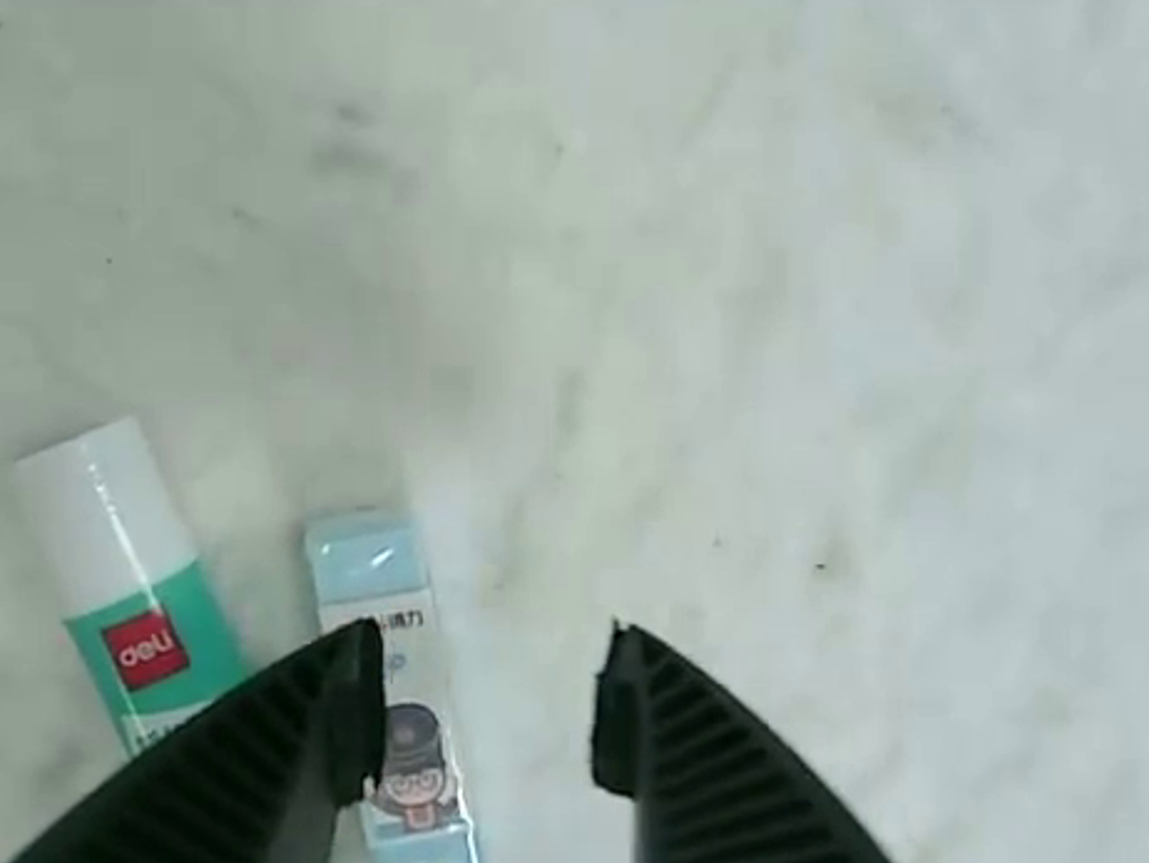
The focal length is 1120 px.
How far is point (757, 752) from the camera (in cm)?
10.7
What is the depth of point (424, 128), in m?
0.158
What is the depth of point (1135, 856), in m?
0.180
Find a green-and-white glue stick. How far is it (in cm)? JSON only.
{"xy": [135, 598], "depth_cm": 15.3}
